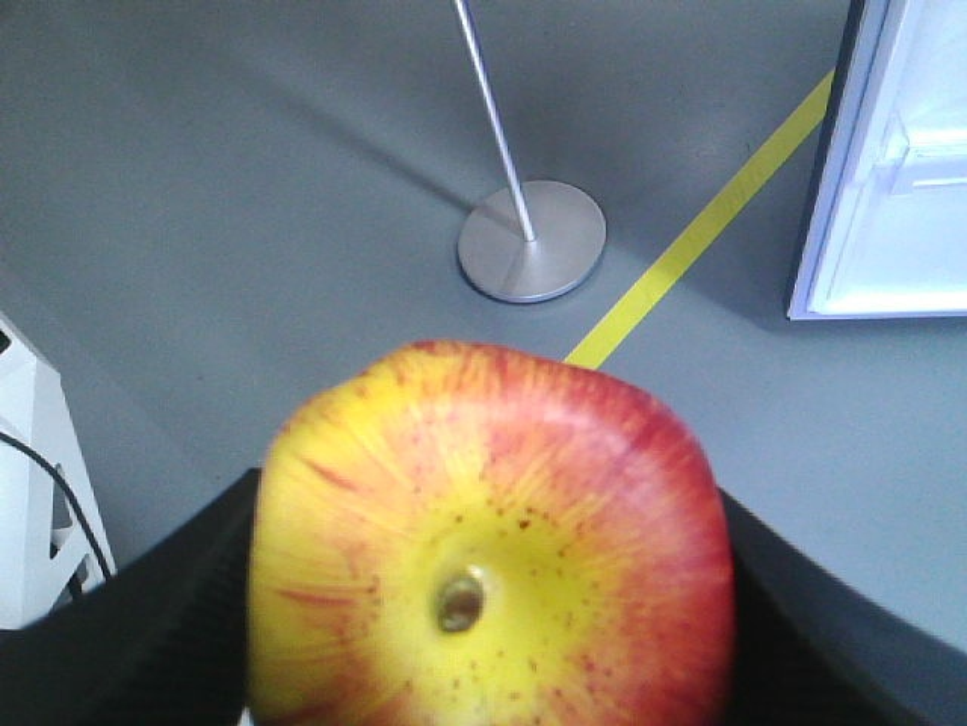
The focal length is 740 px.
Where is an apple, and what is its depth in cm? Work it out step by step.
Pixel: (491, 537)
Edges: (254, 533), (726, 533)
Span in the image = 726 − 254 = 472 px
Actual span ≈ 5.9 cm
Distance from the camera = focal length × actual span / span in the image = 740 × 5.9 / 472 = 9.2 cm
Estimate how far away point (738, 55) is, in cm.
156.7
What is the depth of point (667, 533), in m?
0.091
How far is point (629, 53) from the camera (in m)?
1.643
